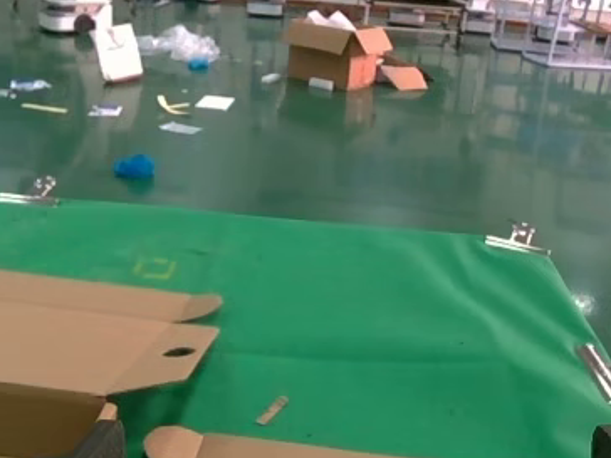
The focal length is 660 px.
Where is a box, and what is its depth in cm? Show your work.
Pixel: (324, 52)
Endpoints: (289, 52), (376, 60)
Size in the image = √((376 - 289)² + (60 - 52)²) = 87 px
Actual size ≈ 60.6 cm
Distance from the camera = focal length × actual size / size in the image = 660 × 60.6 / 87 = 459.7 cm
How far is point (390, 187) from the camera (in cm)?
292.1
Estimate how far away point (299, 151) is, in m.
3.26
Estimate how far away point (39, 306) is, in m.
0.59
